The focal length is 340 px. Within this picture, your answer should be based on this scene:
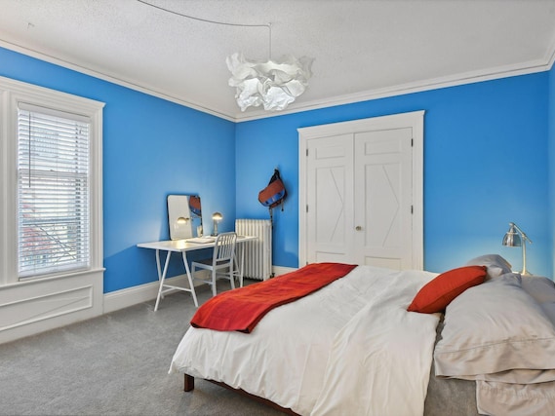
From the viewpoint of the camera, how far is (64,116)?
327cm

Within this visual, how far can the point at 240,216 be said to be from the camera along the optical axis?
5621mm

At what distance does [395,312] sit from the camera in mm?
1924

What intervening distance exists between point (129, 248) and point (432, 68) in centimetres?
395

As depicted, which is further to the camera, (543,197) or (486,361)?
(543,197)

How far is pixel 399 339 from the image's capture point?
1583mm

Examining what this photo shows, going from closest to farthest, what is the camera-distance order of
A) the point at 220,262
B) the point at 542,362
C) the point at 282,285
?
the point at 542,362 < the point at 282,285 < the point at 220,262

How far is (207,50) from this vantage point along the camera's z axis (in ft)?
10.5

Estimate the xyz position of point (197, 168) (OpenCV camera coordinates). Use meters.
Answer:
(-1.16, -0.58, 4.88)

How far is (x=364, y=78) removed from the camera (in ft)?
13.2

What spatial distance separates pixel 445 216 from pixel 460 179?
46 centimetres

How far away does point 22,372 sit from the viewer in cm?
234

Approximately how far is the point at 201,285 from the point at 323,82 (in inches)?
124

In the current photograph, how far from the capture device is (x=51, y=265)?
3.19 m

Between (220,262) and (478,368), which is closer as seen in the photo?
(478,368)

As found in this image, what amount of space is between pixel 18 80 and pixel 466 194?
15.3 ft

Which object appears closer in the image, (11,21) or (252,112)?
(11,21)

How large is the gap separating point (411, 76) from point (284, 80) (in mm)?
2336

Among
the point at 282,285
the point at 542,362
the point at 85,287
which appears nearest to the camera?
the point at 542,362

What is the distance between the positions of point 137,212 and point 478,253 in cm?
397

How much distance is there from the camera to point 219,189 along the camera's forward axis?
5.31 meters

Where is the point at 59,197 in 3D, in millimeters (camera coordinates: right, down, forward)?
(-2136, -105, 3250)

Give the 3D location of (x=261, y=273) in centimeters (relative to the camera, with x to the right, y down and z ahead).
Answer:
(-24, 98, 513)
